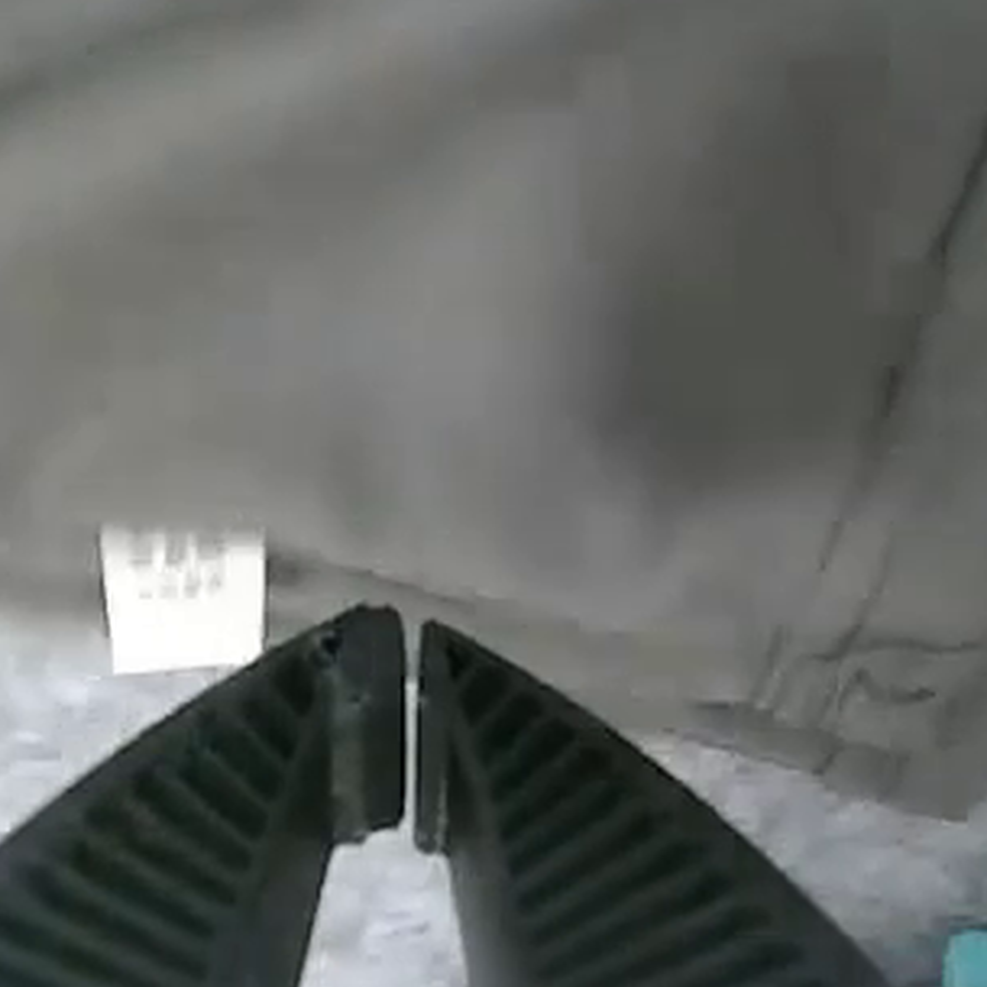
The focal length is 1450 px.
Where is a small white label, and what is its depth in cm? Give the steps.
Location: (186, 593)
Edges: (105, 601), (263, 601)
Size in pixels = 263 - 105 = 158 px
Real size ≈ 1.8 cm
Distance = focal length * real size / size in pixels = 1450 * 1.8 / 158 = 16.5 cm
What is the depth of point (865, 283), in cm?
14.9
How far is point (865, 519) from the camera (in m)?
0.16
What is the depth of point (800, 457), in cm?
15.7
